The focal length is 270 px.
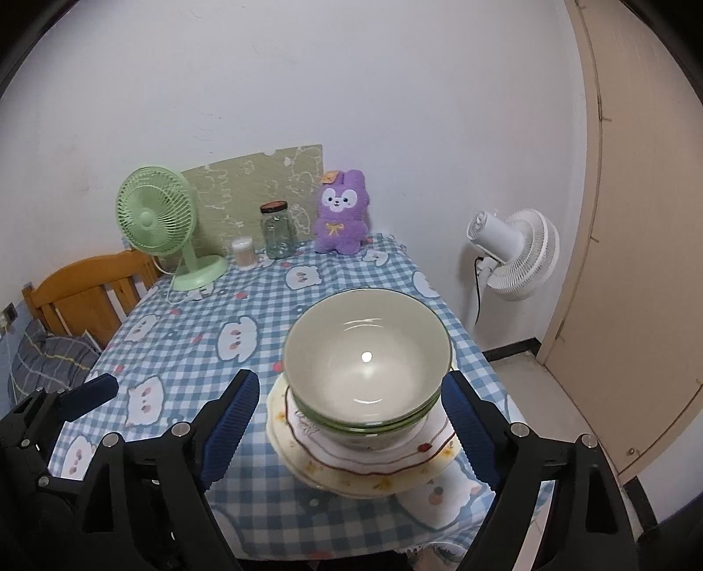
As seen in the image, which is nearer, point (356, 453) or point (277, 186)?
point (356, 453)

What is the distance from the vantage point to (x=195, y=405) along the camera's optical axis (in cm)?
30.4

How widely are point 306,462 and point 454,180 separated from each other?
0.810m

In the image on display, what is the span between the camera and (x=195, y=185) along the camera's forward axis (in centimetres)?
61.8

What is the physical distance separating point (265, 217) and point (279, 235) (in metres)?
0.057

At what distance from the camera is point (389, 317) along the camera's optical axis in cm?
23.6

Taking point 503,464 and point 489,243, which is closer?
point 503,464

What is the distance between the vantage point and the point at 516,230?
0.646m

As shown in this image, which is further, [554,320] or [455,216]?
[554,320]

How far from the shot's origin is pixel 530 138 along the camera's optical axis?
2.138ft

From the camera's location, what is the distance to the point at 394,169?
689 millimetres

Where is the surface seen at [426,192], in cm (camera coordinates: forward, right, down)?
(73.6, 22.9, -32.5)

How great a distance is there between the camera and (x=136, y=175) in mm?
387

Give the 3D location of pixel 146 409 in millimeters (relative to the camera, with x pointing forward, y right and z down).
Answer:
(289, -296, 157)

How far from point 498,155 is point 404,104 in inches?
13.86

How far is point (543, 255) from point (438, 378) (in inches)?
23.66

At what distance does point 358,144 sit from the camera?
63.9cm

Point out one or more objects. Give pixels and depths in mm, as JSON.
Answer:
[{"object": "table", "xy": [185, 343], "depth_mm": 417}, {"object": "plates", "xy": [374, 470], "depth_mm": 188}, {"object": "bowls", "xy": [367, 365], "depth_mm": 236}]
